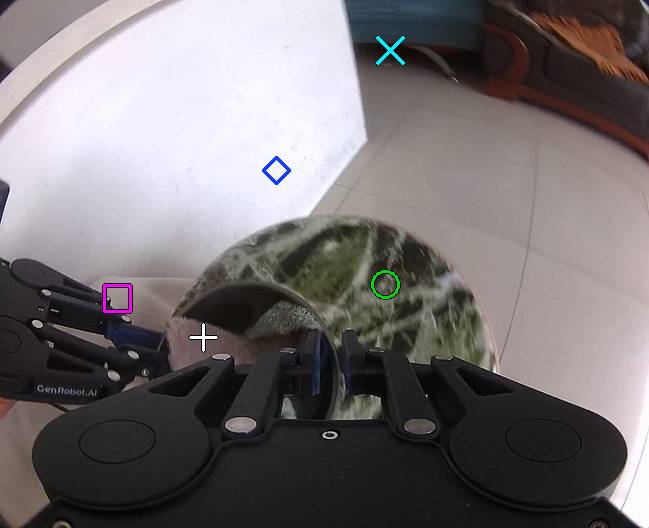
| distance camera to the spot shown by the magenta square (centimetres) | 35 |
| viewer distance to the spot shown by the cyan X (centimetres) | 165 |
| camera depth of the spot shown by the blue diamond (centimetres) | 78 |
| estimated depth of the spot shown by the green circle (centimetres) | 25 |
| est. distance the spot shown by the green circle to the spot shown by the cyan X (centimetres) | 204 |
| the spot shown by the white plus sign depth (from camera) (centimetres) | 18 |
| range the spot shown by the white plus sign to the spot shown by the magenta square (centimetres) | 28 |
